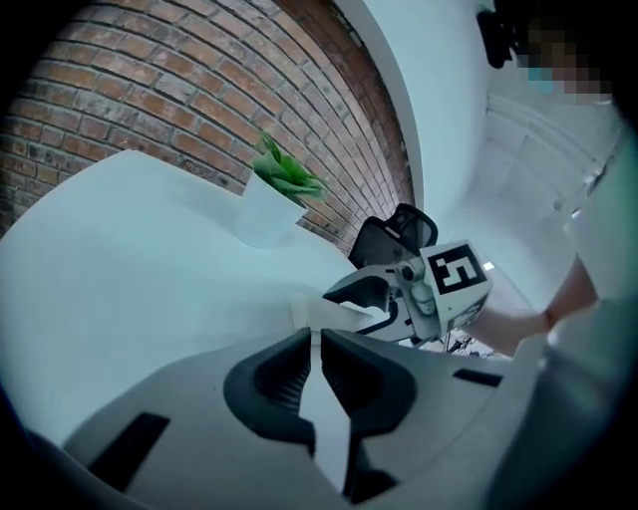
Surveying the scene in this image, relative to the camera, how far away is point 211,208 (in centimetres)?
23.2

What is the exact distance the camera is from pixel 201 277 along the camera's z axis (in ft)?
0.42

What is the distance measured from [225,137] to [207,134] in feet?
0.18

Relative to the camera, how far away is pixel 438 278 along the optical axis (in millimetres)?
141

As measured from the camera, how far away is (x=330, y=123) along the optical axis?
0.46 metres

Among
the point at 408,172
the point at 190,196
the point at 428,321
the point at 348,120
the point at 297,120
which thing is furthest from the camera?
the point at 408,172

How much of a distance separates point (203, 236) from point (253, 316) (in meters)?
0.12

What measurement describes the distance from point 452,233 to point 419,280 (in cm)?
328.6

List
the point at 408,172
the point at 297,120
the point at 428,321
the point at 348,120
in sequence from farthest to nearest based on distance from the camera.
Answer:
the point at 408,172 > the point at 348,120 > the point at 297,120 > the point at 428,321

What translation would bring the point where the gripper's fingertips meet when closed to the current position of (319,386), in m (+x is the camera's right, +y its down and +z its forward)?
(-0.007, 0.075, 0.008)

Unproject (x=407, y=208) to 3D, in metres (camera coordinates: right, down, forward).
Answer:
(0.442, -0.230, 0.677)

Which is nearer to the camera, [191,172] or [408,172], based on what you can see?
[191,172]

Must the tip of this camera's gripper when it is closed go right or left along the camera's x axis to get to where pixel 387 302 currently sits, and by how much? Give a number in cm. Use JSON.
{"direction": "right", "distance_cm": 9.5}

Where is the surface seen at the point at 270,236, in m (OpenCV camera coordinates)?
(-0.077, -0.029, 0.235)

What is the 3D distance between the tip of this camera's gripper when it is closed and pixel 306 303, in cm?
7.2

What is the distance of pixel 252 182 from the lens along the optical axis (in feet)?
0.61

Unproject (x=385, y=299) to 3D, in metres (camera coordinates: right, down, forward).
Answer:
(0.100, 0.068, 0.212)

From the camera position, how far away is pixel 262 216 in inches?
8.02

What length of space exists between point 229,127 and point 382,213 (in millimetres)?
1080

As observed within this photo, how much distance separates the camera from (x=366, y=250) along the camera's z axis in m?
0.84

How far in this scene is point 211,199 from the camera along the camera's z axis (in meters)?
0.25

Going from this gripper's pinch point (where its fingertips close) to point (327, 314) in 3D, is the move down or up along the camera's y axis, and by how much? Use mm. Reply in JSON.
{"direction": "down", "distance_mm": 22}

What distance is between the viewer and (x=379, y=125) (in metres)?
0.55

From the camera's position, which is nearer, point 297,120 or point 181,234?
point 181,234

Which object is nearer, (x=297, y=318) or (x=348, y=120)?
(x=297, y=318)

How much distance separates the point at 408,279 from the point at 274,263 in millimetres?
198

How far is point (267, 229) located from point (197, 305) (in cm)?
14.4
